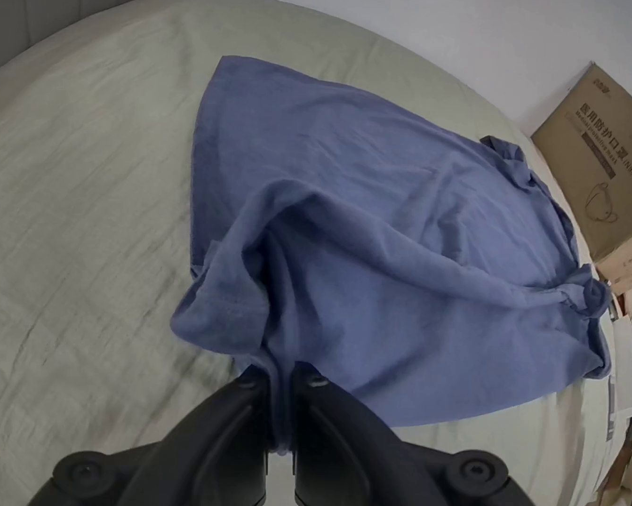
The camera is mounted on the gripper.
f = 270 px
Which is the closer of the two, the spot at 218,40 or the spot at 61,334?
The spot at 61,334
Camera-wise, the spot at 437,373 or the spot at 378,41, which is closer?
The spot at 437,373
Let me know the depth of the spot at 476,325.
0.182m
